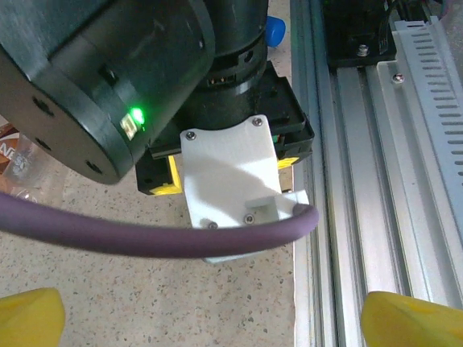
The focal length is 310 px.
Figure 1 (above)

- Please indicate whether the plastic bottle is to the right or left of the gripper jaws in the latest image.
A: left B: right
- A
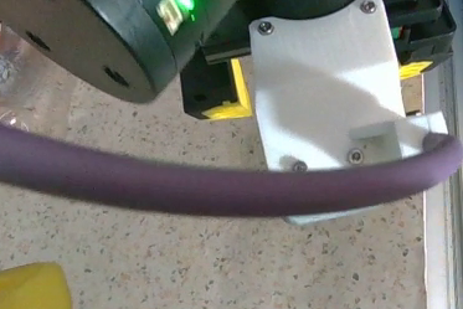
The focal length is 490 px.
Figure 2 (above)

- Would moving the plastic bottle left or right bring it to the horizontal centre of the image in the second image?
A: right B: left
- A
